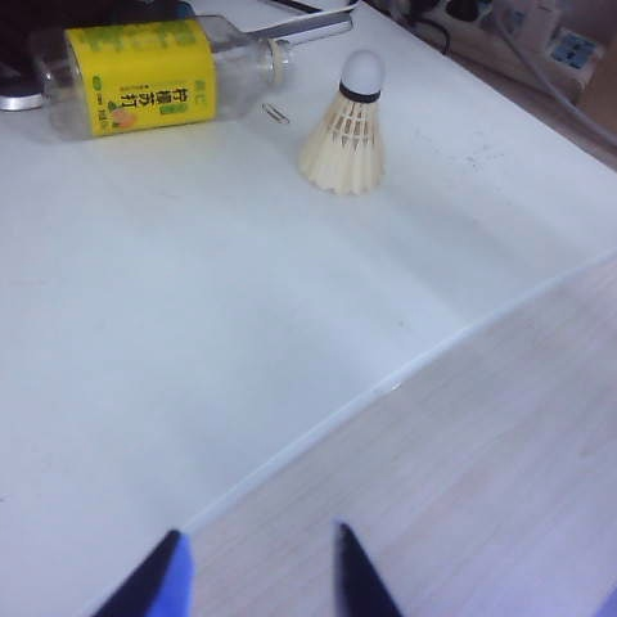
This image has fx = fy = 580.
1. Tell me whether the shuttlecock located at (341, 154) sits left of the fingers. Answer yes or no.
No
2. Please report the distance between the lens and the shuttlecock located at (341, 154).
38.3 centimeters
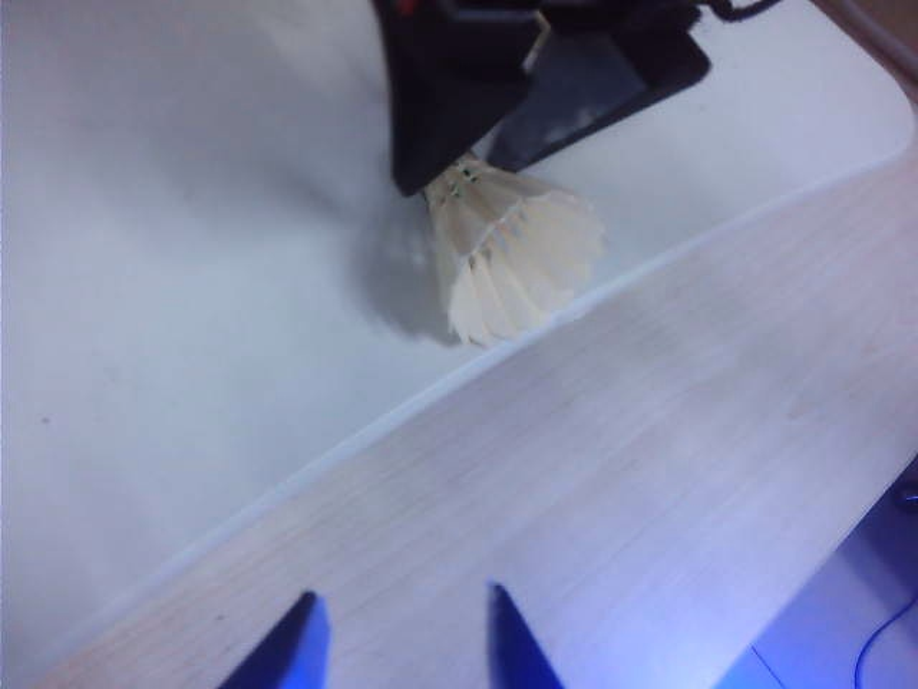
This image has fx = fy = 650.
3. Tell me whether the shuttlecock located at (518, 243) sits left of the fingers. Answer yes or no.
No
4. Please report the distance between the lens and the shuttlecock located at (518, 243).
26.7 centimeters
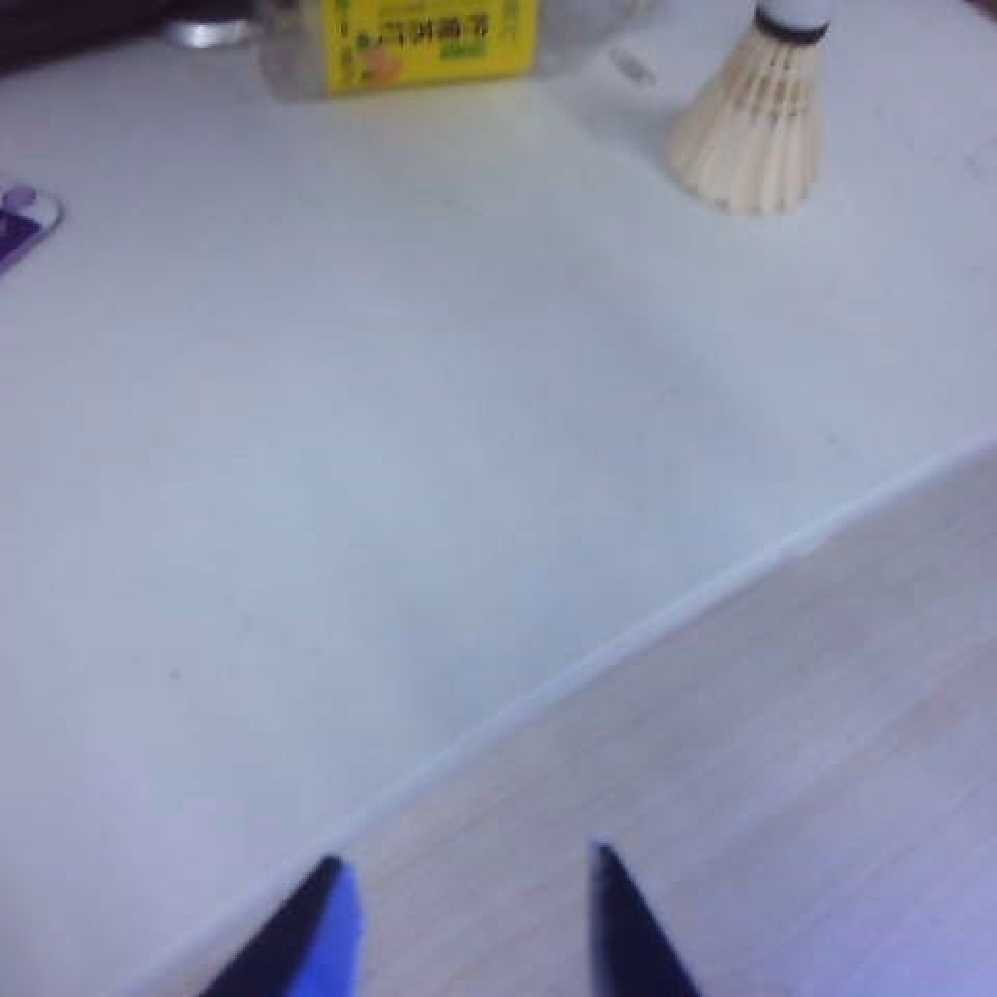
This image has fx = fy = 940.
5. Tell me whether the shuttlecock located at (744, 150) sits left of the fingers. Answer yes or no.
No
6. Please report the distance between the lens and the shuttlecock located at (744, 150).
35.8 centimeters
